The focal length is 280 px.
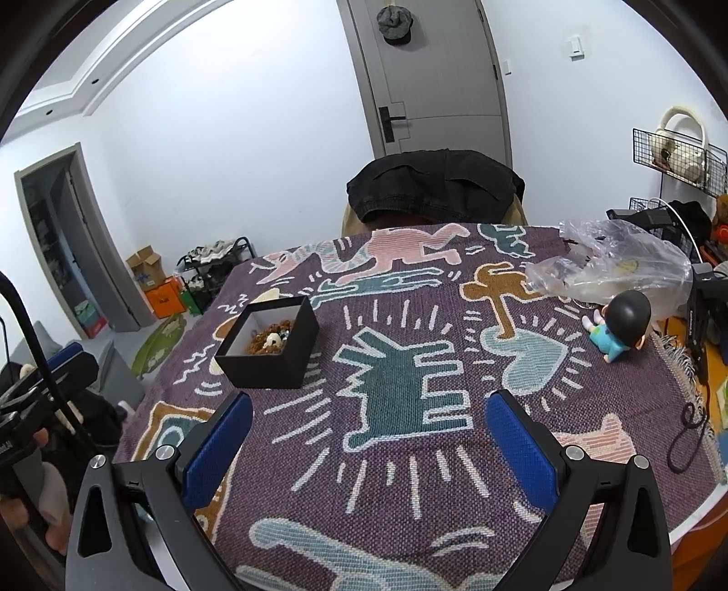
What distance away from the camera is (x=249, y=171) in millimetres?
1594

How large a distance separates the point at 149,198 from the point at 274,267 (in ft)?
6.86

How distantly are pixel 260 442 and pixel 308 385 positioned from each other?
0.298 feet

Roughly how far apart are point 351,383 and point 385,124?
1626 mm

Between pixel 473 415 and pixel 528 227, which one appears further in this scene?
pixel 528 227

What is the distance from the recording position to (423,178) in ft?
2.27

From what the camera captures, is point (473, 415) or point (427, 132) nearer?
point (473, 415)

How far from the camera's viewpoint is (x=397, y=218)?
73.3cm

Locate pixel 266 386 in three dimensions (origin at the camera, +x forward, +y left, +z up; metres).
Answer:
(0.327, 0.127, -0.091)

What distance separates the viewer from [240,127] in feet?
4.60

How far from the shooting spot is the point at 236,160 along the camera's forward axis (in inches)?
60.62

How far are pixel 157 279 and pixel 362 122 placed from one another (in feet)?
7.10

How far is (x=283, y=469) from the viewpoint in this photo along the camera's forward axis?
0.779 feet

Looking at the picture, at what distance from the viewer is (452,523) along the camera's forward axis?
17.1cm

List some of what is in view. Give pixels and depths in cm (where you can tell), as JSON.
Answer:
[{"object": "cloth", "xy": [410, 491], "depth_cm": 20.2}, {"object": "crumpled clear plastic bag", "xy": [619, 268]}, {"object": "black garment", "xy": [432, 191], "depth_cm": 69.4}, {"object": "box", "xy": [273, 364], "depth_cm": 30.0}]

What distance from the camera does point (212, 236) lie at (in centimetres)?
188.4

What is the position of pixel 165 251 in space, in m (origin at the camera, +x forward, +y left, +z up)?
(1.964, 1.792, 0.545)

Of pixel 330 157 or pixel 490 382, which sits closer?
pixel 490 382
